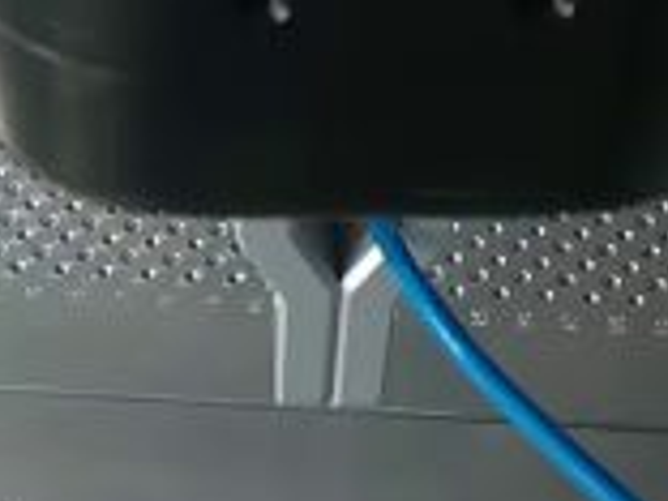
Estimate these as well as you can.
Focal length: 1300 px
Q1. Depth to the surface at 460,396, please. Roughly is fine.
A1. ~0.53 m

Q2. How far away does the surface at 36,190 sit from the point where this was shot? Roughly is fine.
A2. ~0.60 m

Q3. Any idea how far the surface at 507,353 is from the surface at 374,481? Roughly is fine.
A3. ~0.09 m

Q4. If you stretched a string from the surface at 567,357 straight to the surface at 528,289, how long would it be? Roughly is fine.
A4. ~0.04 m

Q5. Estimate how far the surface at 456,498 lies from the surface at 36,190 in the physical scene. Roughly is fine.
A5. ~0.24 m

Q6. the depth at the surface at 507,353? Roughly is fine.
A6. ~0.54 m

